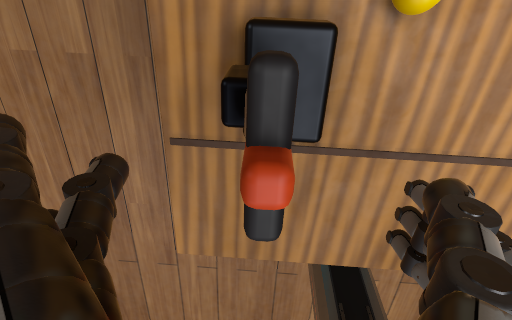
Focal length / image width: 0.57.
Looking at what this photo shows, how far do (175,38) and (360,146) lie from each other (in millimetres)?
285

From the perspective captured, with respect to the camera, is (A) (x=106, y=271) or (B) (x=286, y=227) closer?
(A) (x=106, y=271)

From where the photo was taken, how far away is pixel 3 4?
1.153m

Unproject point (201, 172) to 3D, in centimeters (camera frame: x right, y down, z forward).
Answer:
(-8.4, 1.9, 46.0)

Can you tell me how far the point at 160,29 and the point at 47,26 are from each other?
1145 millimetres

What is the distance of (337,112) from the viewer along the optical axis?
1.315ft

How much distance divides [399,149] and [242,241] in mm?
294

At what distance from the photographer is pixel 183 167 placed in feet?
1.501

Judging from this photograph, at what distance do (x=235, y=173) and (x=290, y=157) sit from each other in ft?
0.959

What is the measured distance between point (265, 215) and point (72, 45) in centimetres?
135.9

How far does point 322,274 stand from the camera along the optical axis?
1.050m

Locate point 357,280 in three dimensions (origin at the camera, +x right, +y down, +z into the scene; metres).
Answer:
(0.353, 0.420, 1.038)

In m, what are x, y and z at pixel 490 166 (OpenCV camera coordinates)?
(0.334, 0.009, 0.425)

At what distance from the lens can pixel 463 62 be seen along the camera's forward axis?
36.1 centimetres

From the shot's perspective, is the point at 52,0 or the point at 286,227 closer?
the point at 286,227

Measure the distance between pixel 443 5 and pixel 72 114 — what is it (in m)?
1.466

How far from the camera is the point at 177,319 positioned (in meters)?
2.055

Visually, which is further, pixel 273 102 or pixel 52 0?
pixel 52 0

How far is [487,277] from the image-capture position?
0.258 feet

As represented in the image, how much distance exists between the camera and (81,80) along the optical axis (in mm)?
1280

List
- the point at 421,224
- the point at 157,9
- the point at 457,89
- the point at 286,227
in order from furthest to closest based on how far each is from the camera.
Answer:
the point at 286,227
the point at 457,89
the point at 157,9
the point at 421,224

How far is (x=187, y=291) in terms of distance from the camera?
190.6cm

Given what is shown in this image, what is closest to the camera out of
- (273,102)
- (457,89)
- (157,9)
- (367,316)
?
(273,102)
